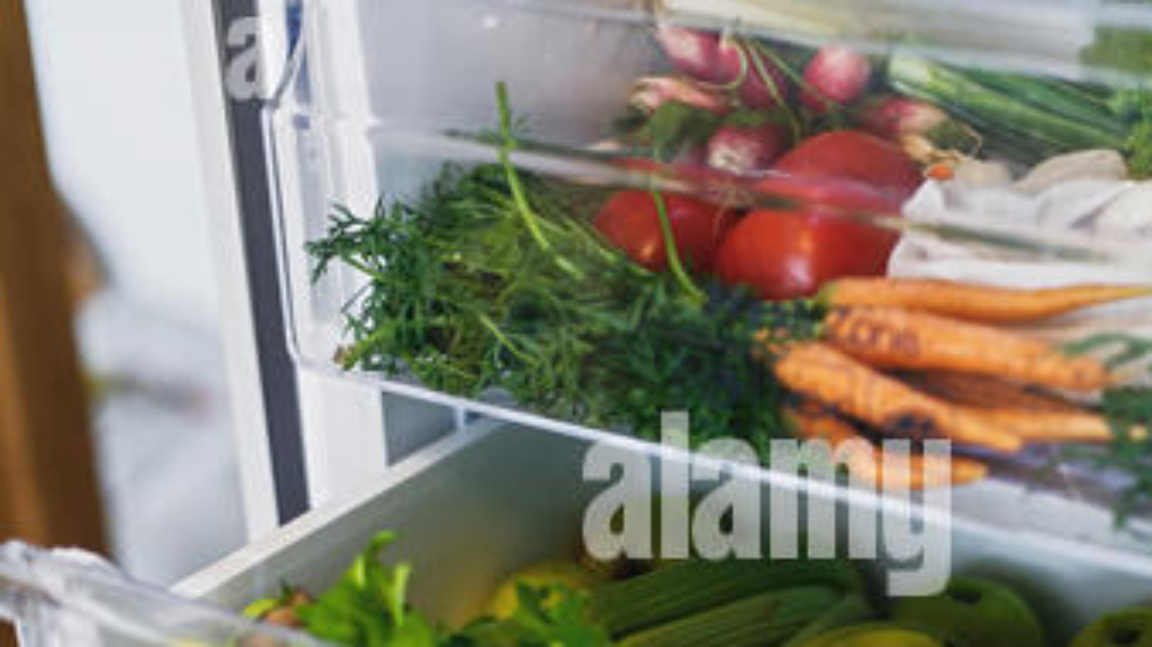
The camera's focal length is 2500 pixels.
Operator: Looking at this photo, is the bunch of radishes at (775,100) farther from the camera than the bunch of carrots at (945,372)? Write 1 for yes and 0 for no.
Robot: 1
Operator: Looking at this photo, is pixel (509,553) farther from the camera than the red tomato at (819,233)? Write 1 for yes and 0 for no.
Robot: 1
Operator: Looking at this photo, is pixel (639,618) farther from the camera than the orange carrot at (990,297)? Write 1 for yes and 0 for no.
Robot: 1
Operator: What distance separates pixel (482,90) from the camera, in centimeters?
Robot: About 102.9 centimeters from the camera.
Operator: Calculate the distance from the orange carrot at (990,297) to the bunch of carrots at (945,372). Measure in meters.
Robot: They're about 0.031 meters apart.
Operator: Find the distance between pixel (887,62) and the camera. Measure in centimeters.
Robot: Roughly 98.5 centimeters from the viewpoint.
